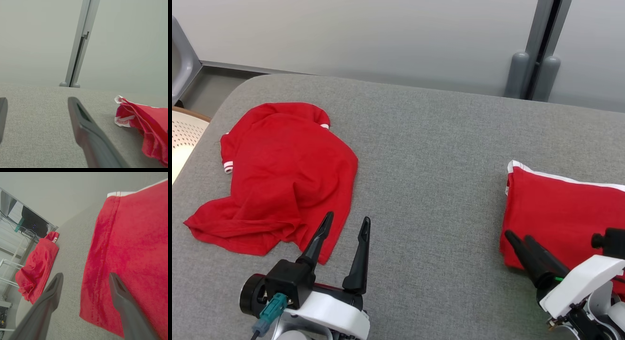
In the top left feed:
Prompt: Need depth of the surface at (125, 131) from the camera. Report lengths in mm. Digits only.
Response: 328

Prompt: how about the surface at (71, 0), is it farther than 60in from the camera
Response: no

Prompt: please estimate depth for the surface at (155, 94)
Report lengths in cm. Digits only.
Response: 100.9

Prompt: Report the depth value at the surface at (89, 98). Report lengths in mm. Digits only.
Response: 432

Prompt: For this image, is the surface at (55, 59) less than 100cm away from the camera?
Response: yes

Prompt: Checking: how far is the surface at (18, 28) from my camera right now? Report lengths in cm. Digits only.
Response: 62.5

